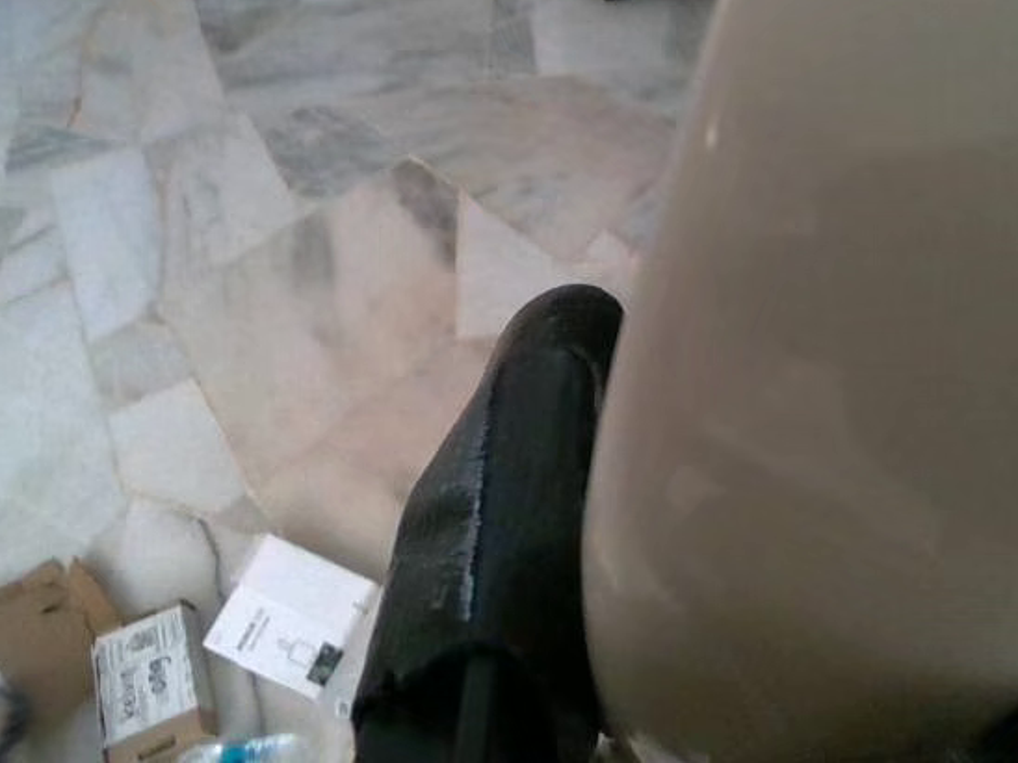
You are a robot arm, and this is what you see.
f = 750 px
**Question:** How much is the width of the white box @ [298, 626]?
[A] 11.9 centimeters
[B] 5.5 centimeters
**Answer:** [A]

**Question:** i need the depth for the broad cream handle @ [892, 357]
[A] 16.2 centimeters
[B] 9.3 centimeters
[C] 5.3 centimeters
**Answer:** [C]

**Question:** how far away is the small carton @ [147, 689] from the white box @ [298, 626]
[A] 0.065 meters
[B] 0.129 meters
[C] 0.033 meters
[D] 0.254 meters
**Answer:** [B]

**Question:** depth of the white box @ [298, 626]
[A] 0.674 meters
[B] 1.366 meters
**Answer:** [A]

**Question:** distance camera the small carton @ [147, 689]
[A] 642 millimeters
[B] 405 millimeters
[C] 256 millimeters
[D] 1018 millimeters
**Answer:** [A]

